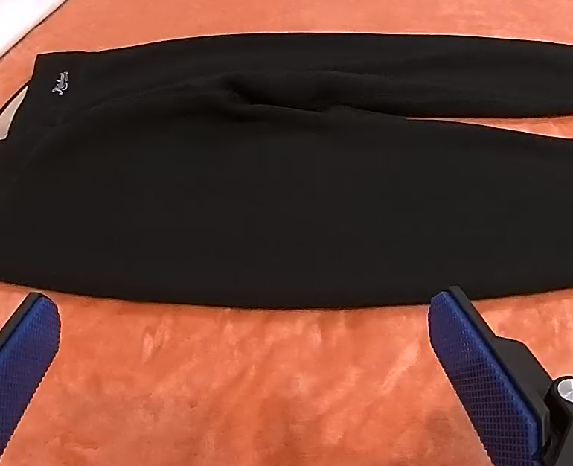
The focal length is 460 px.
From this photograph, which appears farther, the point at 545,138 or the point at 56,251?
the point at 545,138

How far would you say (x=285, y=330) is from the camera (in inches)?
11.16

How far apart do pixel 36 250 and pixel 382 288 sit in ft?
0.827

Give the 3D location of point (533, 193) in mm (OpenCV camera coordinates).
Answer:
(204, -25, 341)

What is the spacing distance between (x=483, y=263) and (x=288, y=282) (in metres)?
0.136

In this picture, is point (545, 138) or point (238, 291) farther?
point (545, 138)

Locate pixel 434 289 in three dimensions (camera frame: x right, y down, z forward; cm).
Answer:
(9.6, 3.9, 29.1)

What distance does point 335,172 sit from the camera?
0.365 meters

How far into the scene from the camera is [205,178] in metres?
0.365

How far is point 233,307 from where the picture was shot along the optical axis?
29.5 centimetres

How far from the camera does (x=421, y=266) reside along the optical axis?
0.303 meters

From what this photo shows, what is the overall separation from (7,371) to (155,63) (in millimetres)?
492

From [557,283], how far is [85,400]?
0.317 meters

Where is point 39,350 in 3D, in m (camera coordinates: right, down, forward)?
(-0.059, 0.031, 0.100)

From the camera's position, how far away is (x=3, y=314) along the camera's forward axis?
0.929 ft

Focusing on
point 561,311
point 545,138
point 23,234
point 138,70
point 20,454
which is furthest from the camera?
point 138,70

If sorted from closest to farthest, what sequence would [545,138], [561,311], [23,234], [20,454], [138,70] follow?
[20,454] < [561,311] < [23,234] < [545,138] < [138,70]

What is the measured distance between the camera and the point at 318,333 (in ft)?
0.921

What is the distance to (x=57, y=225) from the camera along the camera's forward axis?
0.335 metres

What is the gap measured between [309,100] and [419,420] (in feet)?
0.968

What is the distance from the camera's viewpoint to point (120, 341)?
0.905 ft

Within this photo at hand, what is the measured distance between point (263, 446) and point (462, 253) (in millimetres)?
183

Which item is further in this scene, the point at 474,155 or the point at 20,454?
the point at 474,155
